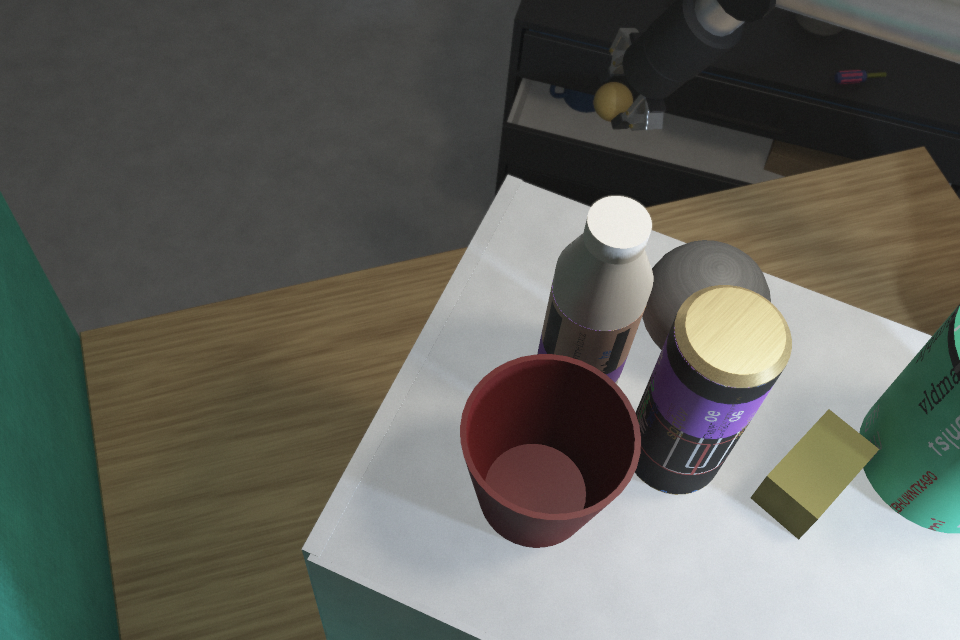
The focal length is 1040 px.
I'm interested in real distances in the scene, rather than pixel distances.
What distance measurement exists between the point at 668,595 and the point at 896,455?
13.8 cm

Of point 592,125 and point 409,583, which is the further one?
point 592,125

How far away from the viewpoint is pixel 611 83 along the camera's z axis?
112.7cm

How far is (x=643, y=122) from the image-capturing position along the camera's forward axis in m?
1.08

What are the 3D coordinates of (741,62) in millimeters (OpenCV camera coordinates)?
(434, -428, 1727)

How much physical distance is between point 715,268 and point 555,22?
50.62 inches

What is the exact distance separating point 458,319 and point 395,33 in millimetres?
2059

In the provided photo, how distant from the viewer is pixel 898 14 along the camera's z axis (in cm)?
81.0

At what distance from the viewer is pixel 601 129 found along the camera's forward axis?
76.21 inches

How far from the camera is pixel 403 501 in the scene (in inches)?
21.80

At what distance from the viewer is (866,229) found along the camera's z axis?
118.6 centimetres

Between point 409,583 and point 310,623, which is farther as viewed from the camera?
point 310,623

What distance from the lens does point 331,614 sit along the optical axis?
61.2 centimetres

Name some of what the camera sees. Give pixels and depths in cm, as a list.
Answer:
- bottle [601, 288]: 49.5 cm
- cup [547, 446]: 57.1 cm

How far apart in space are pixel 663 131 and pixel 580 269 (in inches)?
59.50

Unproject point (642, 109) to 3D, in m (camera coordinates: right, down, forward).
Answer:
(0.171, -0.221, 1.091)

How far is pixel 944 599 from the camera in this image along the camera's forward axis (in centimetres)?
54.3

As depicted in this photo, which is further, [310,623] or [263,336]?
[263,336]
